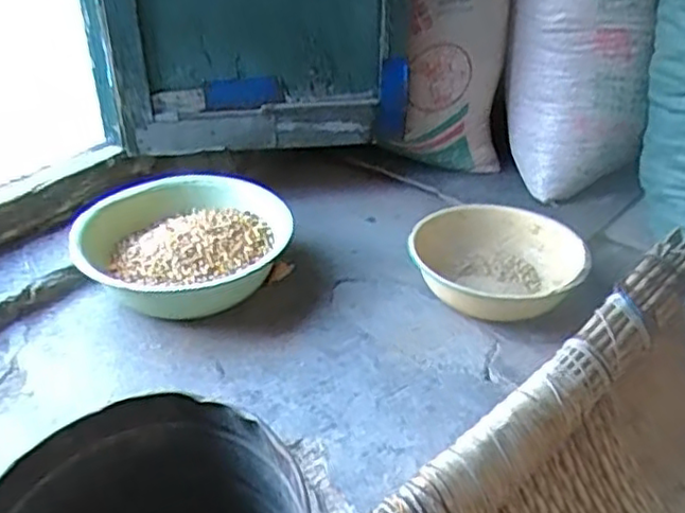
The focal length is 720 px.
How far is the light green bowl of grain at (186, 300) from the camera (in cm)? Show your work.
Edges: (68, 241), (291, 241)
Real size ≈ 37.1 cm
Apparent size = 291 - 68 = 223 px
Distance from the camera = focal length * real size / apparent size = 720 * 37.1 / 223 = 119.8 cm
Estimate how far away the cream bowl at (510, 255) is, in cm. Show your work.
Edges: (409, 255), (591, 255)
Real size ≈ 31.0 cm
Apparent size = 591 - 409 = 182 px
Distance from the camera = focal length * real size / apparent size = 720 * 31.0 / 182 = 122.6 cm
